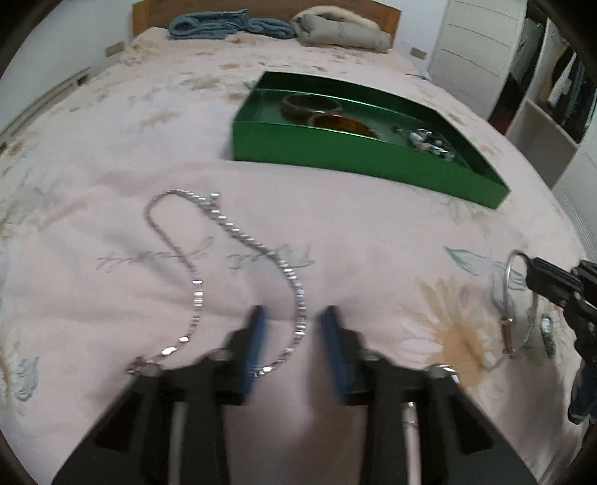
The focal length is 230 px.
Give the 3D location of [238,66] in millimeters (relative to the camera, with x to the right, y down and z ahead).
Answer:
(-133, -436, 397)

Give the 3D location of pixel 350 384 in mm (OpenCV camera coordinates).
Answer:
(18, 45, 66)

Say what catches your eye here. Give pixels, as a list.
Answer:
- chain necklace (239, 231)

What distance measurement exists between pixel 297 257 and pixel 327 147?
90 millimetres

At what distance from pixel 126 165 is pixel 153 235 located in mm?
102

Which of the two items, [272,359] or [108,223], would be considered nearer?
[272,359]

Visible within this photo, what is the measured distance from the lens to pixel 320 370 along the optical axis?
0.094m

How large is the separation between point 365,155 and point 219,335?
0.157 meters

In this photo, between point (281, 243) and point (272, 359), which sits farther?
point (281, 243)

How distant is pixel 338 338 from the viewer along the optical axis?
3.45 inches

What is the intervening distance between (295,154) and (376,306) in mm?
120

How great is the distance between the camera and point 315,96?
0.252 meters

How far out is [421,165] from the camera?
0.533 ft

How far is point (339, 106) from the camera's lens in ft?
0.776

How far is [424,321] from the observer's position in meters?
0.111

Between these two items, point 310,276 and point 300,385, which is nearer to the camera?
point 300,385

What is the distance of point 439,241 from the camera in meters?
0.145

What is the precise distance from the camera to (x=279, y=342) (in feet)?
0.325
